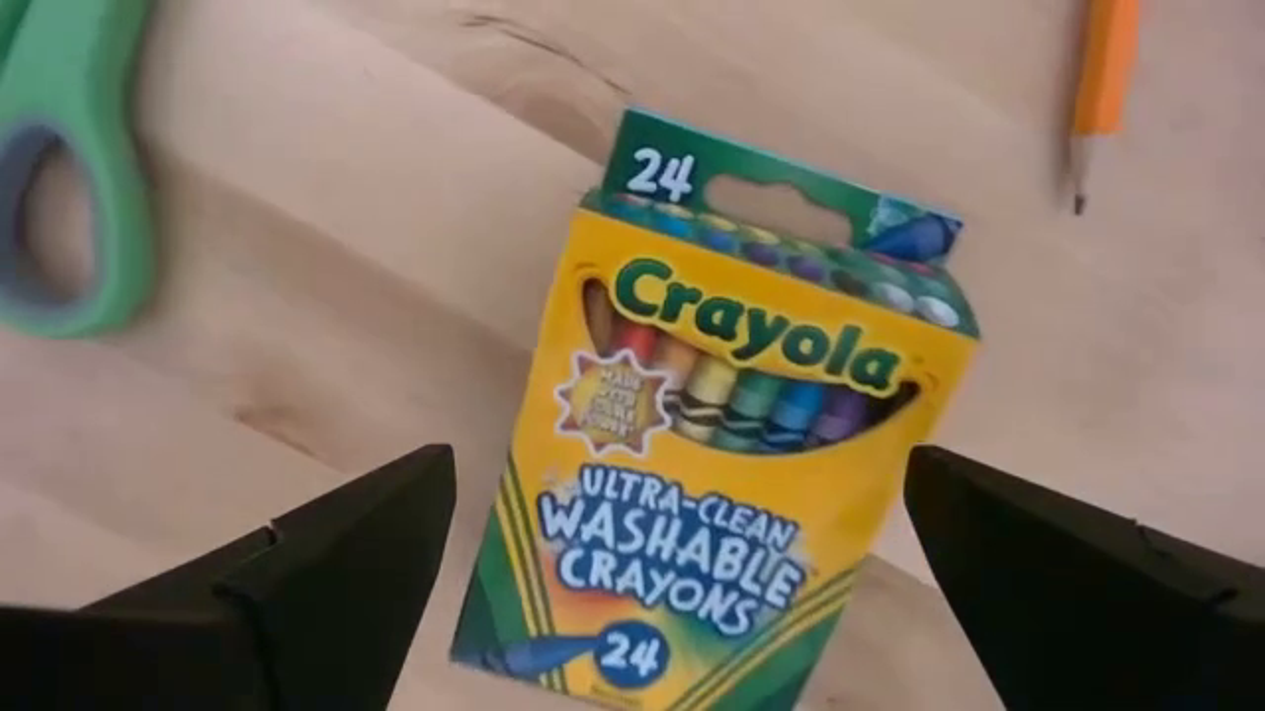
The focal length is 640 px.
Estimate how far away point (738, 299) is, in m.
0.10
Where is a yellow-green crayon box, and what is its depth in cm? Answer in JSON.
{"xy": [754, 352], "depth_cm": 10.3}
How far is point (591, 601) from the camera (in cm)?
11.7
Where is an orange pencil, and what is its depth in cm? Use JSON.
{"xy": [1099, 87], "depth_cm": 11.1}
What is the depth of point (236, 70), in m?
0.12
